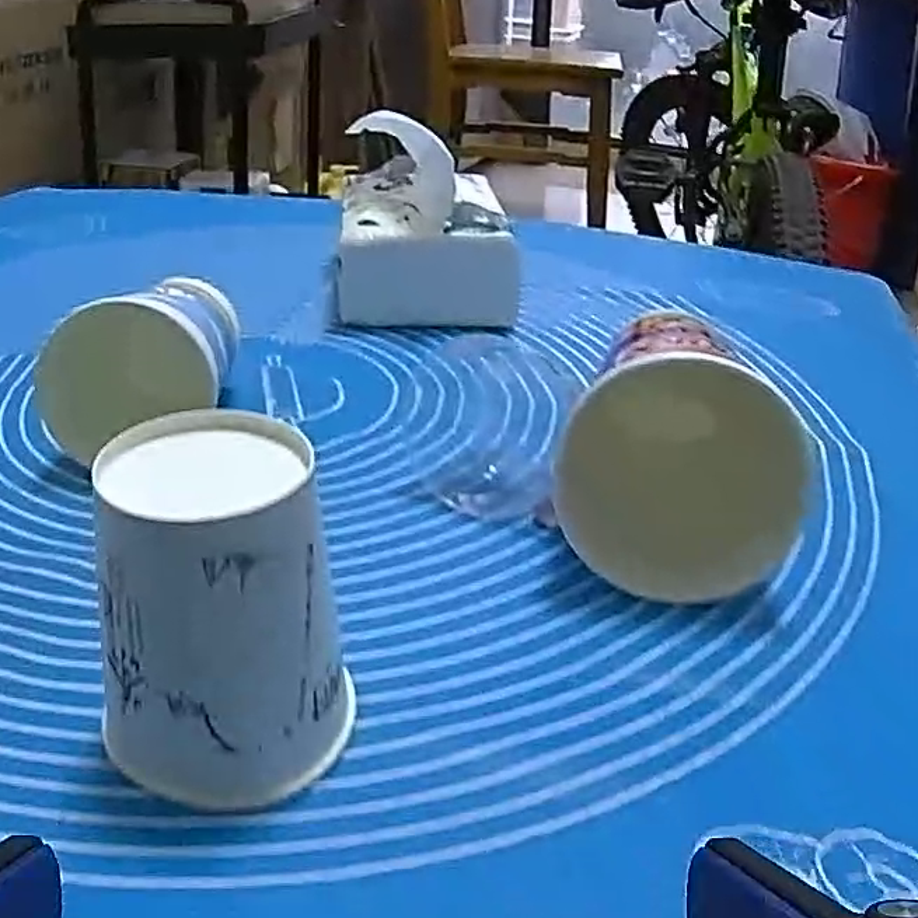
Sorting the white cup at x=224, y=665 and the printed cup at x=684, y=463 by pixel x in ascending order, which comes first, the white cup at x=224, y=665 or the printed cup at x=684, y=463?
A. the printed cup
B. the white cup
B.

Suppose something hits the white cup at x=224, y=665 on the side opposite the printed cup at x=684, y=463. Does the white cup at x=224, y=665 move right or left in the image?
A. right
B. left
A.

